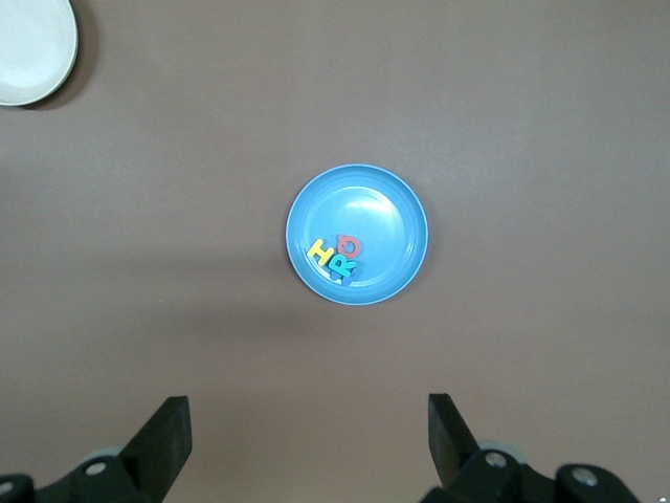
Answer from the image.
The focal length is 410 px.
Query: Tool tip moves 80 centimeters along its heading. Still short of the blue plate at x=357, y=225 afterwards? True or false?
Result: false
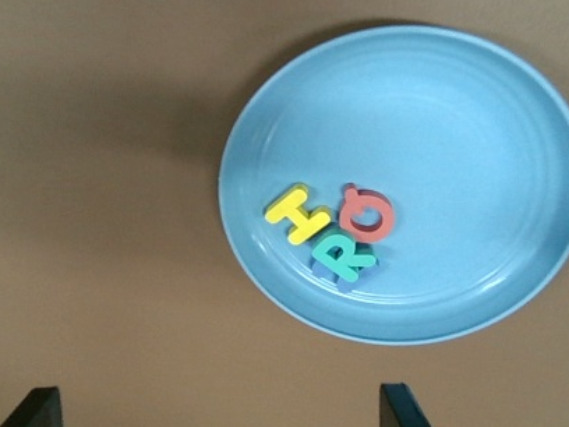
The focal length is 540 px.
Query: Tool tip moves 9 centimeters along its heading. Still short of the blue plate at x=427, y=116 afterwards? True or false?
Result: true
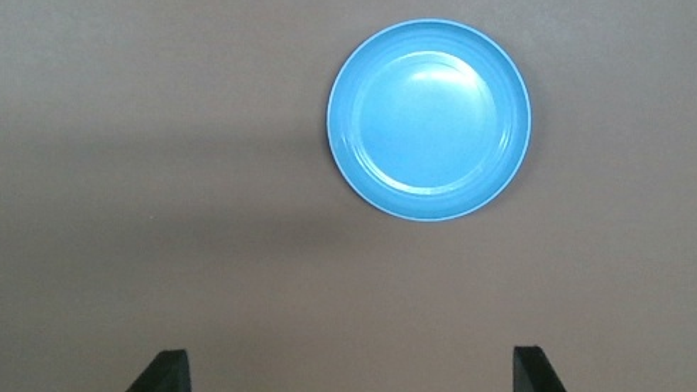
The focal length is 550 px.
Query: Tool tip moves 16 centimeters along its heading. Still short of the blue plate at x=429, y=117 afterwards? True or false?
Result: true
